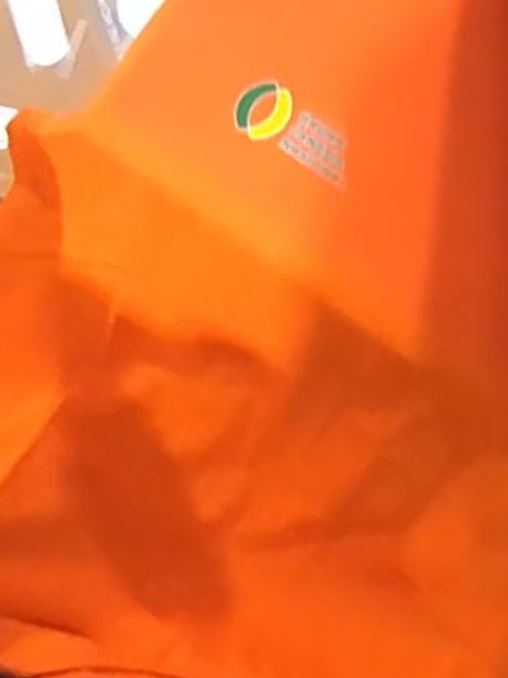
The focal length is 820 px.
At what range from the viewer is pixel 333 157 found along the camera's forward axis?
0.391m

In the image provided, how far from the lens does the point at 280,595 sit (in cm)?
50.9

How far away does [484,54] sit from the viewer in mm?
388

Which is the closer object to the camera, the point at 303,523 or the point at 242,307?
the point at 242,307

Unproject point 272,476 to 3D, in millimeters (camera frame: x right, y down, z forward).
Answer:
(12, 76, 495)

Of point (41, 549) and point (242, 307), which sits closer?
point (242, 307)

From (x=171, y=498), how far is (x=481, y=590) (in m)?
0.184

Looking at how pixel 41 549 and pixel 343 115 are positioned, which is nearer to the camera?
pixel 343 115

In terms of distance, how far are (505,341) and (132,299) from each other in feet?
0.690

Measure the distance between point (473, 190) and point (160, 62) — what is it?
0.548 ft

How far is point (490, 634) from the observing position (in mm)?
494

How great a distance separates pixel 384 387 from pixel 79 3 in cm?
45.4

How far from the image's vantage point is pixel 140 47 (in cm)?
40.3

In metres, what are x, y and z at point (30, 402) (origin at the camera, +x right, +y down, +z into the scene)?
(-0.132, 0.035, 0.518)

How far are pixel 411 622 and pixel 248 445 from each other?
142 mm

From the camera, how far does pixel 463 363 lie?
38.1cm

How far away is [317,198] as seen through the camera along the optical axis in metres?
0.393

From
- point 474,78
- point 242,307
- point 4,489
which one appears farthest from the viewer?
point 4,489

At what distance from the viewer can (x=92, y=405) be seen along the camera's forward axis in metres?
0.505

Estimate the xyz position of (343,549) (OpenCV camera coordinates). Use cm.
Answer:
(5.5, 12.3, 51.8)

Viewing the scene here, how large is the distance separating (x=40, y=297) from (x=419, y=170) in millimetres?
246

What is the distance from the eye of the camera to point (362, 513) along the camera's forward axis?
48.2cm

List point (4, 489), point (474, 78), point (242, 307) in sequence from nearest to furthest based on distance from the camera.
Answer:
point (474, 78), point (242, 307), point (4, 489)
